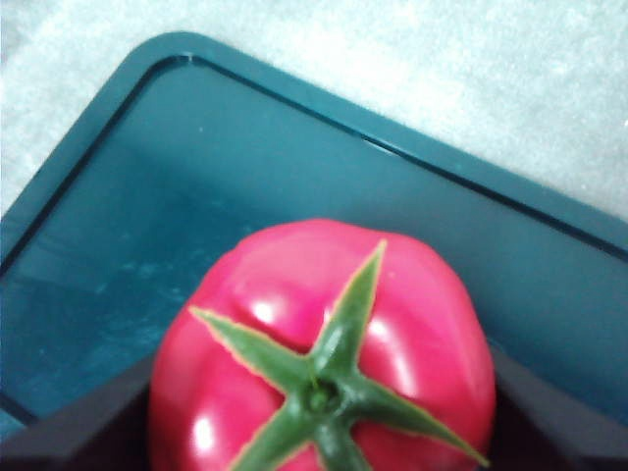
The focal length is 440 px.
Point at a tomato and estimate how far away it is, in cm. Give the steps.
Location: (282, 285)
Opposite edges: (161, 345), (487, 345)
Span in the image = 487 - 161 = 326 px
Physical span: about 5.9 cm
Distance from the camera = focal length * physical span / span in the image = 440 * 5.9 / 326 = 8.0 cm
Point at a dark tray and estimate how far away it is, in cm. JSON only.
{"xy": [203, 147], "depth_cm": 16.9}
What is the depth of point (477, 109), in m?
0.169
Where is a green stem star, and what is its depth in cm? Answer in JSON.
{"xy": [330, 396], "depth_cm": 6.7}
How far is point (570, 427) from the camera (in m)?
0.073
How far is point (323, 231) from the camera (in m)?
0.085
